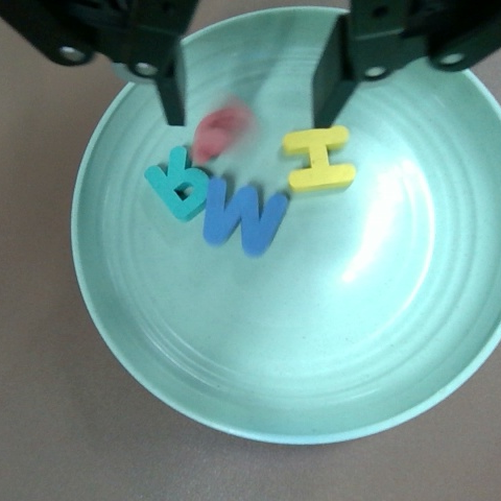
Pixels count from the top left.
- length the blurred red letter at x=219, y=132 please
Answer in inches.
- around 1.5 inches
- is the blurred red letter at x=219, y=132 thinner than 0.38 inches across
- no
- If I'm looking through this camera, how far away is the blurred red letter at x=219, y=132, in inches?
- around 8.2 inches
